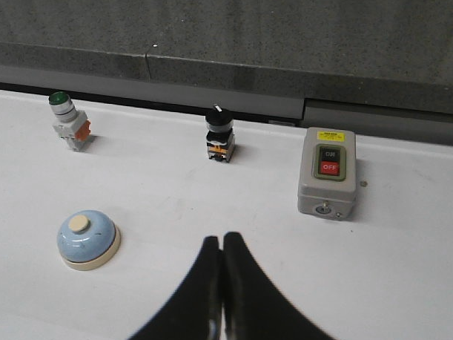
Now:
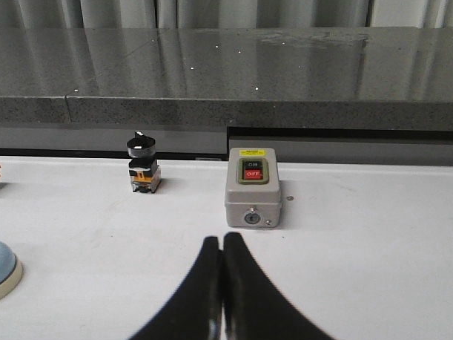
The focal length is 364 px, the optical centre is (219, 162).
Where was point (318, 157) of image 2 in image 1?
[400, 132]
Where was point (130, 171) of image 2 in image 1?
[208, 143]
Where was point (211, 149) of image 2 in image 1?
[286, 113]
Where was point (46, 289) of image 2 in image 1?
[141, 258]
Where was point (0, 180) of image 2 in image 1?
[90, 133]
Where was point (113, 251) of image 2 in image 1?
[193, 225]
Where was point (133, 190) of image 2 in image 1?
[209, 157]
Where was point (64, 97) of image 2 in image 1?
[145, 56]
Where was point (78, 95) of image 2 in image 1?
[157, 53]
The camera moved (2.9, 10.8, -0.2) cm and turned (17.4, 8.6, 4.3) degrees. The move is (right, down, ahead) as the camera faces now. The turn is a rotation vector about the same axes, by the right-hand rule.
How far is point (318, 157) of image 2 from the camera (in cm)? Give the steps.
Same point in image 1: (400, 132)
Lens distortion: small
Without the rotation = (400, 132) rotated by (-17.4, -8.6, -4.3) degrees = (340, 231)
Parallax in y = 231 - 157 = 74 px
Pixels from centre = 231 - 162 = 69 px
Depth = (focal length * move down - pixels from centre * move ahead) / parallax = (364 * 10.8 - 69 * (-0.2)) / 74 = (3931.2 - (-13.8)) / 74 = 3945 / 74 = 53.3 cm
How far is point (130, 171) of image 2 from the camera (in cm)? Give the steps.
Same point in image 1: (208, 143)
Lens distortion: small
Without the rotation = (208, 143) rotated by (-17.4, -8.6, -4.3) degrees = (154, 259)
Parallax in y = 259 - 171 = 88 px
Pixels from centre = 259 - 162 = 97 px
Depth = (focal length * move down - pixels from centre * move ahead) / parallax = (364 * 10.8 - 97 * (-0.2)) / 88 = (3931.2 - (-19.4)) / 88 = 3950.6 / 88 = 44.9 cm
